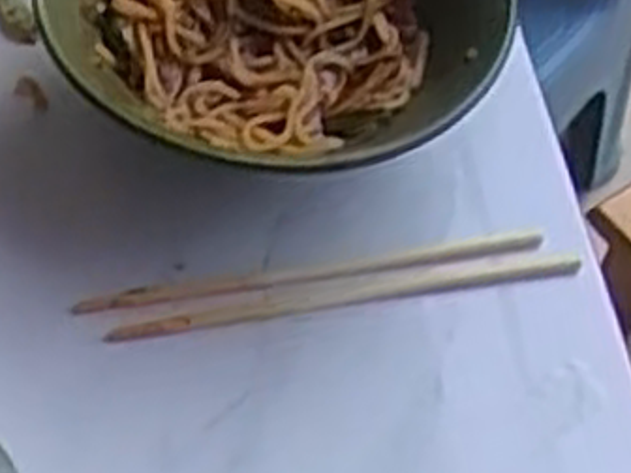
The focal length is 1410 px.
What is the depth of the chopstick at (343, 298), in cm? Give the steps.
Opposite edges: (111, 331), (578, 259)
Actual size: about 18.9 cm
Size in the image = sqrt((578 - 111)^2 + (331 - 259)^2) = 473 px
Depth = focal length * actual size / size in the image = 1410 * 18.9 / 473 = 56.3 cm
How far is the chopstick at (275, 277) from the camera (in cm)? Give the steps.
Opposite edges: (72, 307), (541, 238)
Actual size: about 19.3 cm
Size in the image = sqrt((541 - 72)^2 + (307 - 238)^2) = 474 px
Depth = focal length * actual size / size in the image = 1410 * 19.3 / 474 = 57.4 cm
